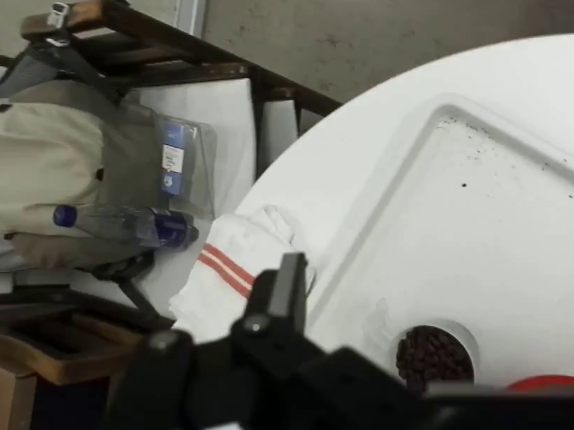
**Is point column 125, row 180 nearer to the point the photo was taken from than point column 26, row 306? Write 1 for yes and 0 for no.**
1

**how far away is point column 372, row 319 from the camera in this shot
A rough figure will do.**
About 566 mm from the camera.

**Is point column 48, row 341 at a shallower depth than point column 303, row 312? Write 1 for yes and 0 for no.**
0

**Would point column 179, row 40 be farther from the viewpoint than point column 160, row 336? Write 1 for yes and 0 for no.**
1

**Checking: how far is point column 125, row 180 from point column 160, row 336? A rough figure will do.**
approx 847 mm

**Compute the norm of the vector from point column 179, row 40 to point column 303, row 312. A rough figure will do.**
Just about 834 mm.

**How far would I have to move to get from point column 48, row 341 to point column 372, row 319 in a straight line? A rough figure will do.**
Just about 640 mm.

